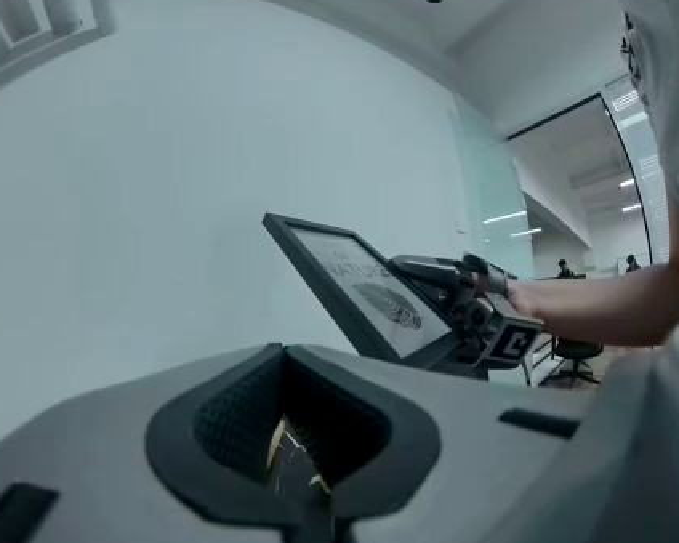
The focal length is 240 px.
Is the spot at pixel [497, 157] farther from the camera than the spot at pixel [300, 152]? yes
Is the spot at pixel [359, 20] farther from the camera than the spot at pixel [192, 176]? yes
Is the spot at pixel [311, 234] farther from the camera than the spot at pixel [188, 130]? no
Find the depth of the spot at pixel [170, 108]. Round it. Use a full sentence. Judging by eye, the spot at pixel [170, 108] is 0.56m from the camera.
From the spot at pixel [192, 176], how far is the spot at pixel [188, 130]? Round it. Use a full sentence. As the crow flies, the spot at pixel [192, 176] to the spot at pixel [188, 130] is 0.17m.
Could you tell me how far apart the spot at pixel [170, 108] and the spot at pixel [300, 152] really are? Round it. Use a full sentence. The vector from the spot at pixel [170, 108] to the spot at pixel [300, 152] has a length of 0.50m.
